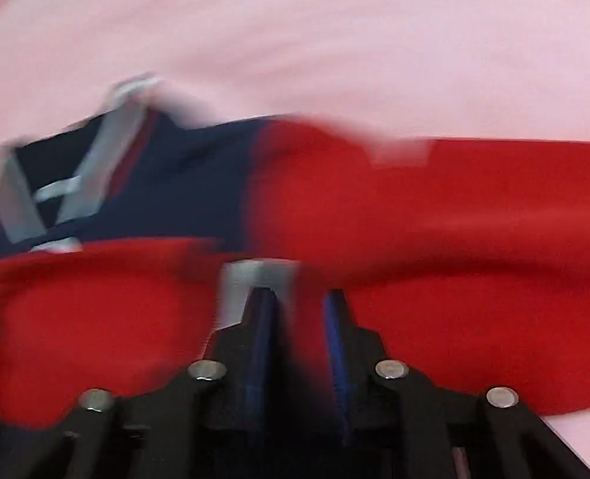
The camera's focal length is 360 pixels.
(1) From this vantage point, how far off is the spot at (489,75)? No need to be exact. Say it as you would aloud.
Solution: one hundred forty-two millimetres
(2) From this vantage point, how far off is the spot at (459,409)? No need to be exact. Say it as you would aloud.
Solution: seventy-one millimetres
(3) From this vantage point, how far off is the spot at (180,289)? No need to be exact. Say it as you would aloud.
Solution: one hundred thirty-three millimetres
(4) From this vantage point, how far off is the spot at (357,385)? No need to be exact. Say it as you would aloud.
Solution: seventy-eight millimetres
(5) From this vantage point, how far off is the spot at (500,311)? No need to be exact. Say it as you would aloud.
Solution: one hundred five millimetres
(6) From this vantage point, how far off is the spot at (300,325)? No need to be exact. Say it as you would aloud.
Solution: one hundred eighteen millimetres
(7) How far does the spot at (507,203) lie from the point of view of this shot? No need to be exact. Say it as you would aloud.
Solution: one hundred fourteen millimetres
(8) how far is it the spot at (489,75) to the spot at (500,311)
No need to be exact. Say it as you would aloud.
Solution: one hundred ten millimetres
